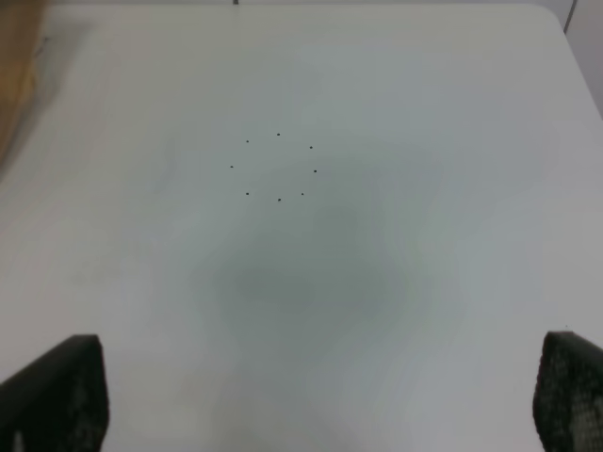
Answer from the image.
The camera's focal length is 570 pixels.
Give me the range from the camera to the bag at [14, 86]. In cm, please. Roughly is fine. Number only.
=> 53
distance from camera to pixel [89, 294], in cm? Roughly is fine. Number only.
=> 43
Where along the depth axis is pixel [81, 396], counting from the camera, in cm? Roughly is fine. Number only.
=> 12
